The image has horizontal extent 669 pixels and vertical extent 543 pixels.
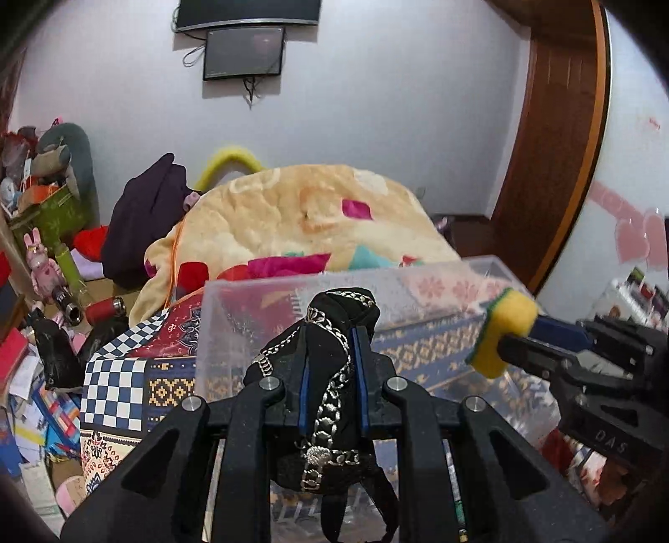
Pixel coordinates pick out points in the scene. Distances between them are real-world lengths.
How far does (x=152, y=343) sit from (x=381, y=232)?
514 mm

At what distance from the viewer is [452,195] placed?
1.879 meters

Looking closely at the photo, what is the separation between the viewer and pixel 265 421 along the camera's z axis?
6.4cm

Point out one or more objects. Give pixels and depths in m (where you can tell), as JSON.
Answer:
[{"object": "dark screen", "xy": [245, 52]}, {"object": "plain white wall", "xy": [376, 105], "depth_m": 1.283}, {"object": "bed", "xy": [138, 384], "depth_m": 0.158}, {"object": "clear plastic bin", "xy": [293, 293]}, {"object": "plush cream blanket", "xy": [310, 213], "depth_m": 0.639}]

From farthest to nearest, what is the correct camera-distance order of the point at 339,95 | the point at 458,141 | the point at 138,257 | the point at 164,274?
the point at 458,141, the point at 339,95, the point at 138,257, the point at 164,274

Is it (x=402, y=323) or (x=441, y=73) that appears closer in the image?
(x=402, y=323)

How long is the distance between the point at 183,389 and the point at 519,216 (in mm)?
2355

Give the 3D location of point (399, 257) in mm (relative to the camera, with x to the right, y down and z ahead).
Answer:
(139, -27, 545)

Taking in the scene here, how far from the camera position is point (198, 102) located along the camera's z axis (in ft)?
3.228

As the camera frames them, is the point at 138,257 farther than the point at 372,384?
Yes

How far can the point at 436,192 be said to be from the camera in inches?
71.71

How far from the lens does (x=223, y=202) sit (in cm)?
63.4

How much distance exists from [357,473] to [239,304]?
0.431 feet

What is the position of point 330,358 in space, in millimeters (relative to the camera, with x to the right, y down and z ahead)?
(-2, 35, 97)

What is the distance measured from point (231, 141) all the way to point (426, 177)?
1.332 metres

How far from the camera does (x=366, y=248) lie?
1.591 ft

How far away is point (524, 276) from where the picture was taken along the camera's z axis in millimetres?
1700

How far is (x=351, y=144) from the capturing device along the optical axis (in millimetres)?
1408
